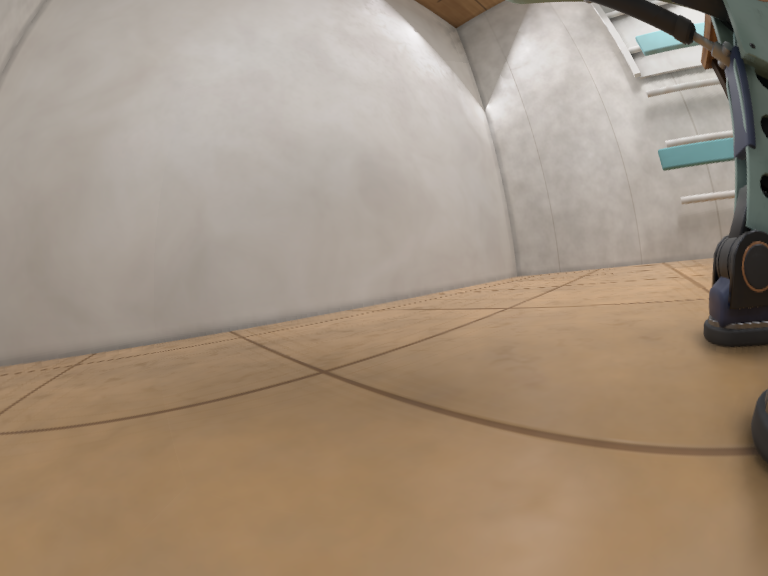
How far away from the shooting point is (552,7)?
1.277m

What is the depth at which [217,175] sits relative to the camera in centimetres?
80.7

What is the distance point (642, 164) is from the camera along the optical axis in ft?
3.971

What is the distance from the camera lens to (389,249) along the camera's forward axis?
49.56 inches

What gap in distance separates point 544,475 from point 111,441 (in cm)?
28.6

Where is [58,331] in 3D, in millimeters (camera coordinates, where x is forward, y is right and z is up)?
(454, -928, -124)

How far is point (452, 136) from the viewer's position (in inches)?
65.36

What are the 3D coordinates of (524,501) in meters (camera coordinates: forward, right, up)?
(0.086, 0.056, -0.086)

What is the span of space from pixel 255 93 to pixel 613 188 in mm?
2039

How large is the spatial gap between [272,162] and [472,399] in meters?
1.019

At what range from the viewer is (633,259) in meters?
1.371

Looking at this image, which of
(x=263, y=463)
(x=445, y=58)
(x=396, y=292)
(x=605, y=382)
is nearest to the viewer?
(x=263, y=463)

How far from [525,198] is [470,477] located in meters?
2.197

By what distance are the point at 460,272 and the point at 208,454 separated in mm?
1545

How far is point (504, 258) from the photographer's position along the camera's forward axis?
6.361 feet

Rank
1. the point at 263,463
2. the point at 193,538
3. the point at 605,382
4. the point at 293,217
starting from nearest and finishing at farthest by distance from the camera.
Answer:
the point at 193,538 → the point at 263,463 → the point at 605,382 → the point at 293,217

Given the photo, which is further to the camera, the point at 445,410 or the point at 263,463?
the point at 445,410

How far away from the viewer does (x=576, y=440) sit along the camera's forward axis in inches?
4.54

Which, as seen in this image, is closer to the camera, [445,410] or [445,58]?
[445,410]

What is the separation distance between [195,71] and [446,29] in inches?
90.10

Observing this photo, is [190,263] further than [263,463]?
Yes

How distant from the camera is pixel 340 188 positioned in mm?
1115

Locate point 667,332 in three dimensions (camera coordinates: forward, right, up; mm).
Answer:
(215, 315, -49)
